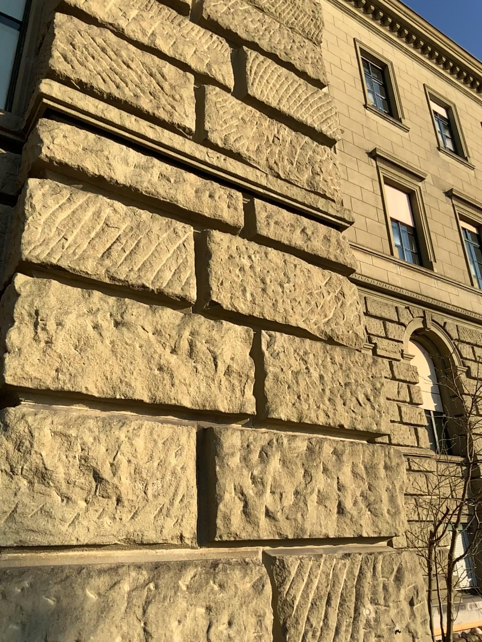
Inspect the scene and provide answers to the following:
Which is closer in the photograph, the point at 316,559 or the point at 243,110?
the point at 316,559

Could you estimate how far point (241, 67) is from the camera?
11.1 ft

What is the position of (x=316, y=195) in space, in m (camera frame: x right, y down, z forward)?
(0.48, -0.75, 3.38)

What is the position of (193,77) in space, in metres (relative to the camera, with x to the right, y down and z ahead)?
(-0.27, -1.35, 3.05)

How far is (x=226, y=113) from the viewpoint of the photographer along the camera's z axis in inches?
123

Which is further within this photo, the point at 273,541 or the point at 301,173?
the point at 301,173

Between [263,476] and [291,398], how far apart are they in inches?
16.3

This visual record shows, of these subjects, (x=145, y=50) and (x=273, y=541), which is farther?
(x=145, y=50)

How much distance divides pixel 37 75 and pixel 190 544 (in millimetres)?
2330

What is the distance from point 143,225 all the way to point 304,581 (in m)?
1.70

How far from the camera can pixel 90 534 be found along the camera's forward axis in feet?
5.97

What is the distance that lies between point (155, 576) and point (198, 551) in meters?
0.21

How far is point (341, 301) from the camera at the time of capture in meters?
3.10

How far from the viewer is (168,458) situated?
208cm

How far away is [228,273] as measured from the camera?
2.63 m

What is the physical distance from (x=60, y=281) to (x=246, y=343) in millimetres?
880

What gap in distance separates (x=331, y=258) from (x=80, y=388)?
1.78 metres

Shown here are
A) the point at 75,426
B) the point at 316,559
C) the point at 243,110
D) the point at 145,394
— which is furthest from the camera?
the point at 243,110

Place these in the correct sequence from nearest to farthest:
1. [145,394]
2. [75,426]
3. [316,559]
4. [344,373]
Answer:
[75,426] → [145,394] → [316,559] → [344,373]

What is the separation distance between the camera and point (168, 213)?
2.61 metres

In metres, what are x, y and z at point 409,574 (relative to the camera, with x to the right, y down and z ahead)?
(0.80, 1.22, 2.51)

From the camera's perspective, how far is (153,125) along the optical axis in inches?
108

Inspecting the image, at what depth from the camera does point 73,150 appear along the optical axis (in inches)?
92.9
